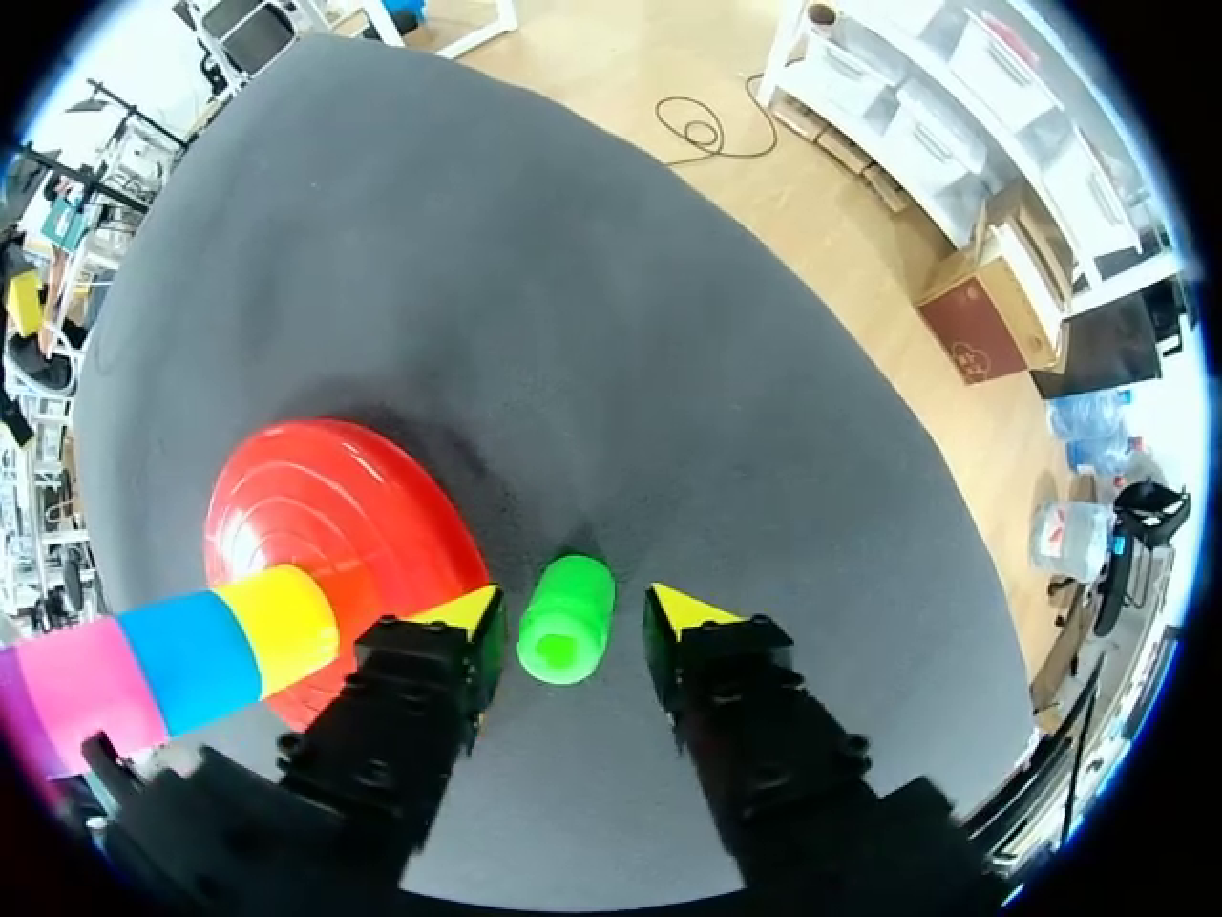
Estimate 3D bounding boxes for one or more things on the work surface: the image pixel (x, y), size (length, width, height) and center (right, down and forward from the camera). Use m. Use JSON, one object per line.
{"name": "green plastic cylinder", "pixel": [564, 629], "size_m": [0.026, 0.022, 0.051], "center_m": [-0.011, 0.045, 0.118]}

